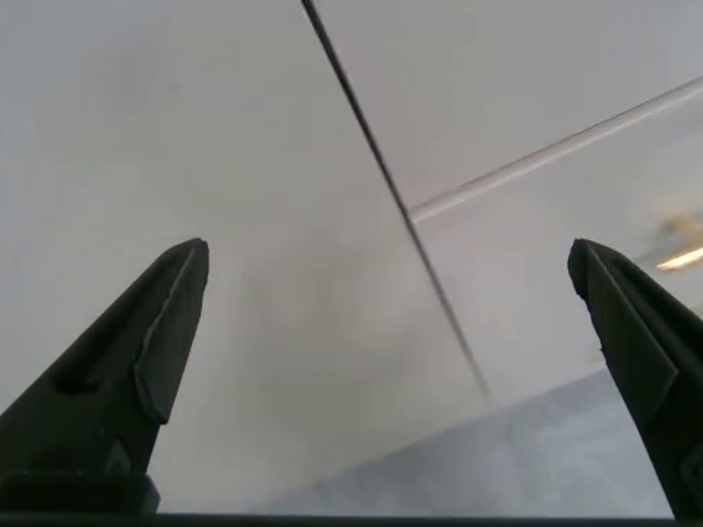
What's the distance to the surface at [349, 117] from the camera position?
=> roughly 6.6 inches
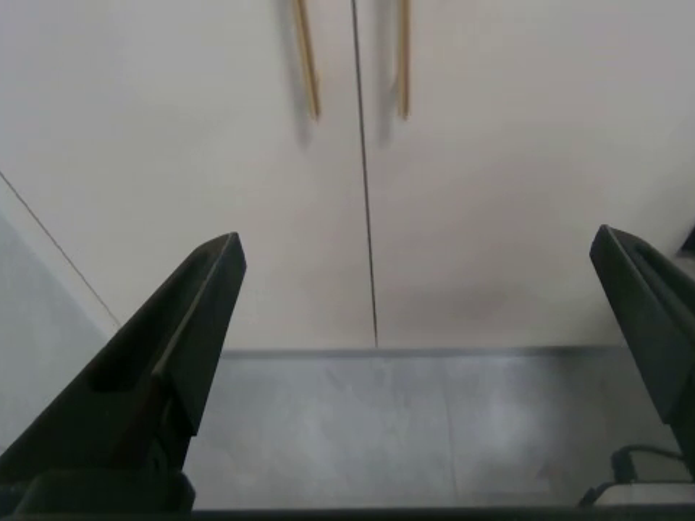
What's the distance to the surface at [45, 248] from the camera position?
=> roughly 23.5 inches
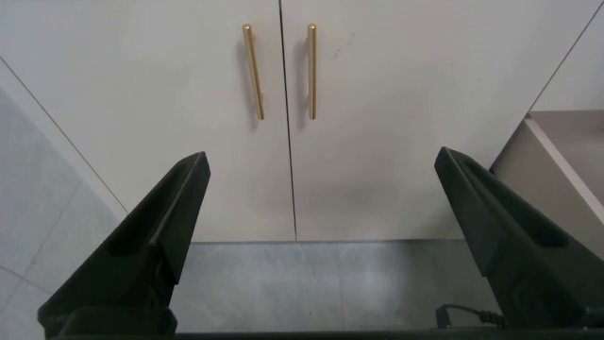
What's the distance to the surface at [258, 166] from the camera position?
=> roughly 22.7 inches
